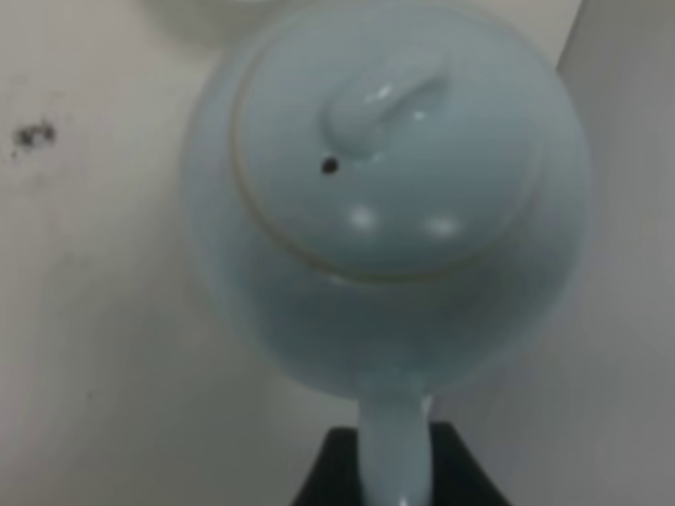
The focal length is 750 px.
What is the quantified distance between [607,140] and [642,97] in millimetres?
22

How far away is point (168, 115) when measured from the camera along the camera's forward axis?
8.01 inches

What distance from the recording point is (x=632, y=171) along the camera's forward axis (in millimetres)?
310

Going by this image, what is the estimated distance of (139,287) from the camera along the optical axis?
0.694 feet

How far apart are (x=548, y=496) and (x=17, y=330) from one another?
219 mm

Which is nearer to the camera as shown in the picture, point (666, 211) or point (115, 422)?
point (115, 422)

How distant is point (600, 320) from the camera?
0.308 m

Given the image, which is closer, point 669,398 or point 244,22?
point 244,22

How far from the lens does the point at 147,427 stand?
0.741ft

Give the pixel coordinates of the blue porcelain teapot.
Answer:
(383, 195)

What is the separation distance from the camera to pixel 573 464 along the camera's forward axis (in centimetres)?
30.4

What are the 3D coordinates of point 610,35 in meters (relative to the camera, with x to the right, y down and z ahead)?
(0.118, -0.094, 0.326)

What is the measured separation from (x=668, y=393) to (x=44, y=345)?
8.75 inches

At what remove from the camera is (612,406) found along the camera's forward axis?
297 millimetres

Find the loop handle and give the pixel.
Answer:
(396,452)

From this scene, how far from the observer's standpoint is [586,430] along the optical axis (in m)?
0.303

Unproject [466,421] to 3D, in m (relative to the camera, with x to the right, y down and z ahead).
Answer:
(0.059, 0.077, 0.341)

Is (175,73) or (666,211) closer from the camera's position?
(175,73)

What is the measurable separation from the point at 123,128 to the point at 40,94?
0.073 ft
